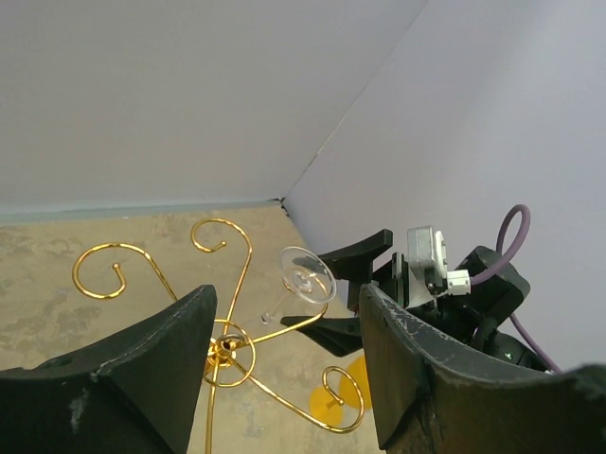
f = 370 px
**Question:** Are my finger tips less than 8 centimeters off from the gold rack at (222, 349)?
**Answer:** nope

